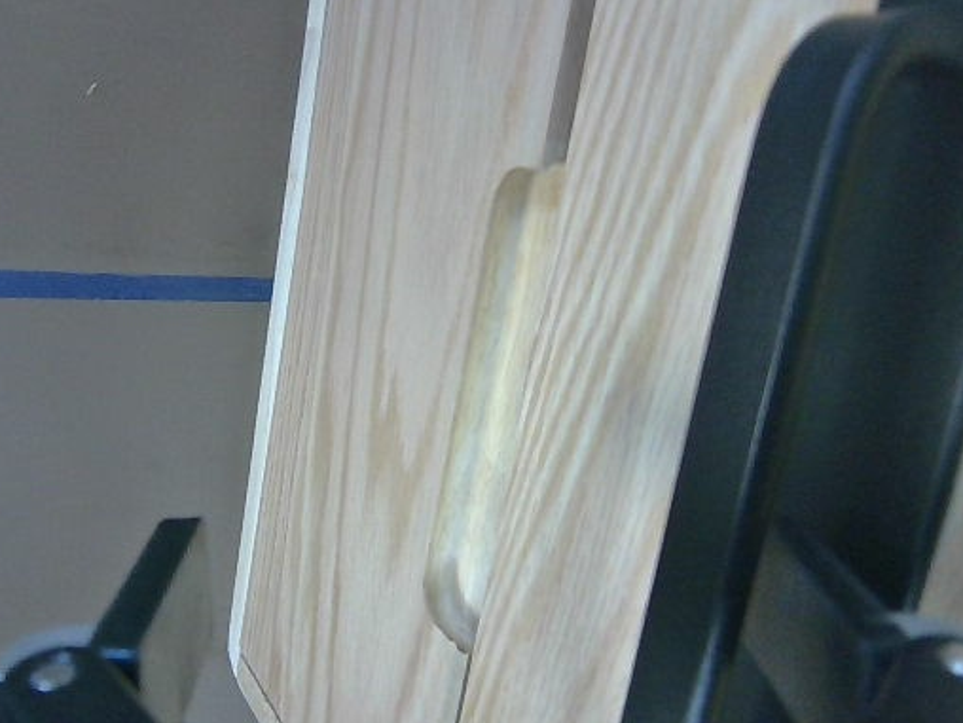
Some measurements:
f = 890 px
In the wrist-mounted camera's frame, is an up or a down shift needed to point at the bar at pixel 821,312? up
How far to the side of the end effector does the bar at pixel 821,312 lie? 4.4 cm right
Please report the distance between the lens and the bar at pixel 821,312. 11.9 cm
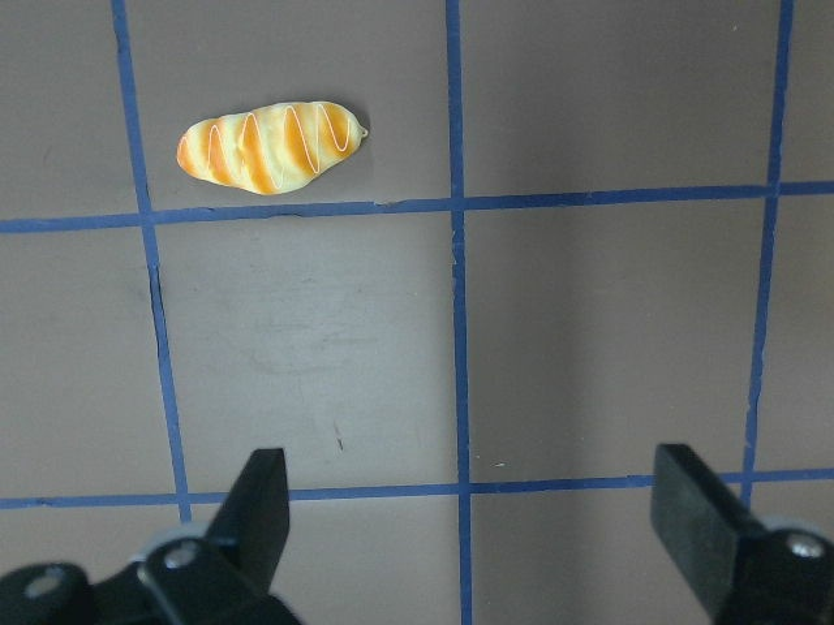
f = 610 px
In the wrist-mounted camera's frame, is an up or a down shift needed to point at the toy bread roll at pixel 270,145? up
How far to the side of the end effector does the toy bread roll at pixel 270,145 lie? 12.8 cm left
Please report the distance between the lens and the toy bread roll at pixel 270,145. 42.4 cm
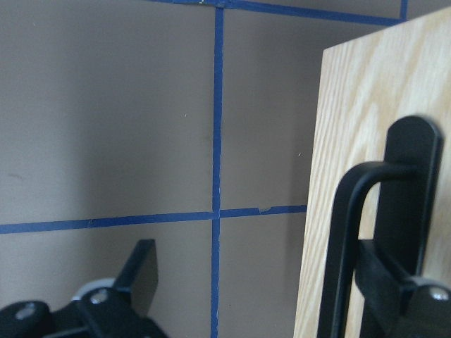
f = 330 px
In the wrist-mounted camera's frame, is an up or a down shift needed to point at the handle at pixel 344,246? up
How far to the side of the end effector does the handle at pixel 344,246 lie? 3.6 cm right
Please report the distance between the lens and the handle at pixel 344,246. 13.5 cm
